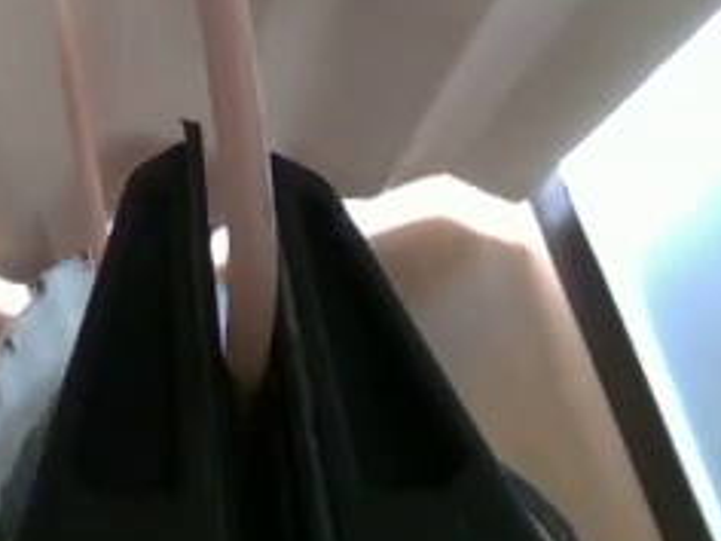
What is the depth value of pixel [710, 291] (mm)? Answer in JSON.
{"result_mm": 1097}
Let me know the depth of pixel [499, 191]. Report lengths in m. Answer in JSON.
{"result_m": 1.292}
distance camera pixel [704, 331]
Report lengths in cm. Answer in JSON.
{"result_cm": 112.2}
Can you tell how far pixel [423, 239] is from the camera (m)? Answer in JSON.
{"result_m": 1.287}
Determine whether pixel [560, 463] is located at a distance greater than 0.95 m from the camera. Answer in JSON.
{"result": true}
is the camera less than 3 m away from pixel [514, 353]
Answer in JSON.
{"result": true}
